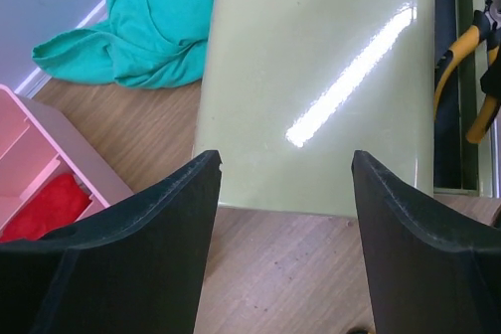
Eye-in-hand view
Is the yellow-handled pliers near (489, 20) closest to the right or left edge of the photo? right
If this photo were printed across a two-page spread, which page would the drawer near (464, 167) be on, left or right? right
